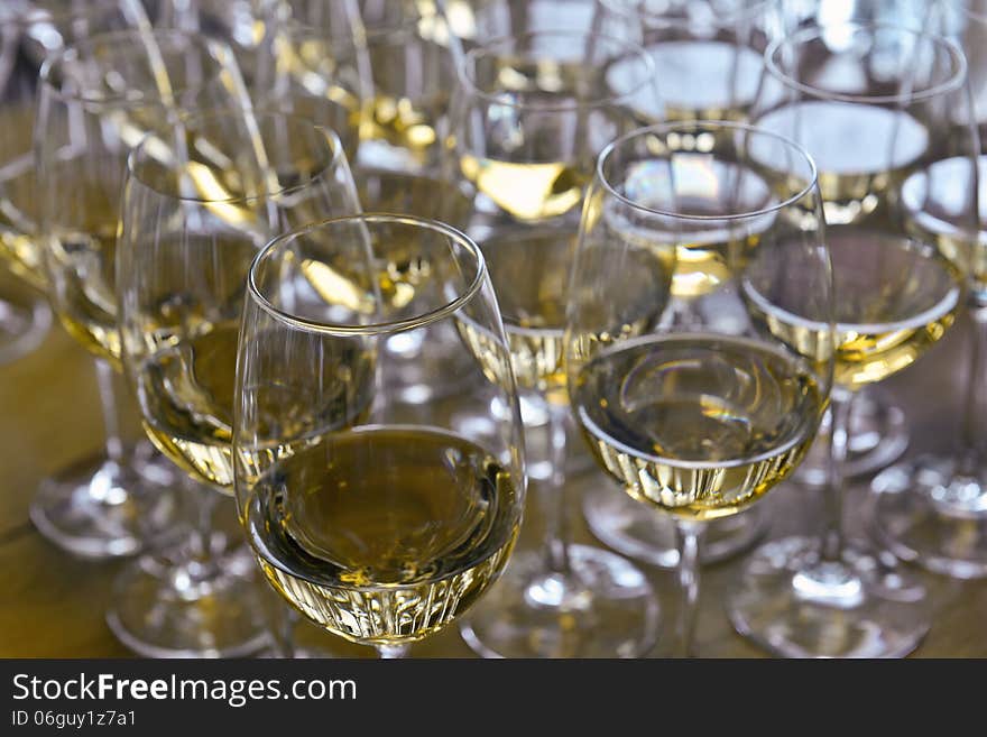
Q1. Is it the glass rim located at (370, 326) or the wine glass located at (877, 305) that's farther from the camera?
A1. The wine glass

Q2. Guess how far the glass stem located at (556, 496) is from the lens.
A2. 802 millimeters

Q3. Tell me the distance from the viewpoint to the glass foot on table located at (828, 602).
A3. 808 millimeters

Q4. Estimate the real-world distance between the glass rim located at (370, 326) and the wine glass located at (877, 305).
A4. 205 millimeters

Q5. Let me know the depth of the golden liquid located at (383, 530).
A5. 654 millimeters

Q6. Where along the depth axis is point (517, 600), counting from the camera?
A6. 815 millimeters

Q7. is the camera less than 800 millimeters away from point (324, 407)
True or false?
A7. True

